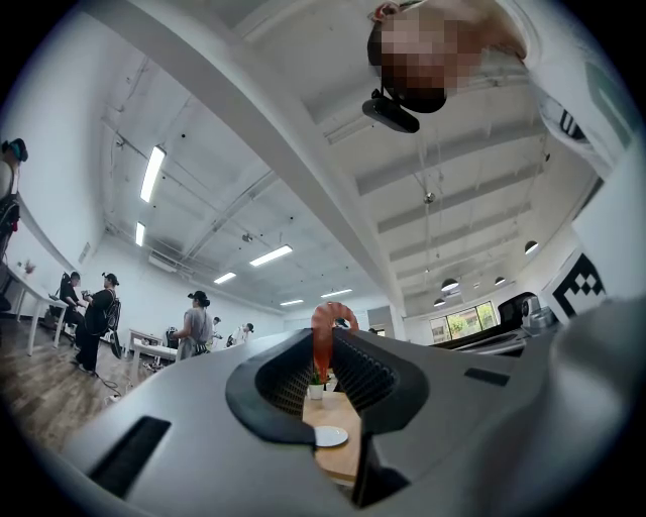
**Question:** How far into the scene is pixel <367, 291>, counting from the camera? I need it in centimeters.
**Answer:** 612.4

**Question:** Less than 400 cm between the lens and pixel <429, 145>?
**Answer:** yep

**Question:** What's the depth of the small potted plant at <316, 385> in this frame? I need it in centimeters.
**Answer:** 80.8

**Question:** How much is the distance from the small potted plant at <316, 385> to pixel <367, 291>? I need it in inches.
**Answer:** 224.3

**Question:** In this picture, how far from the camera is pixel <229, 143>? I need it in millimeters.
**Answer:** 1765

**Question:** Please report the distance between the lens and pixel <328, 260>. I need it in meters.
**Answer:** 4.955

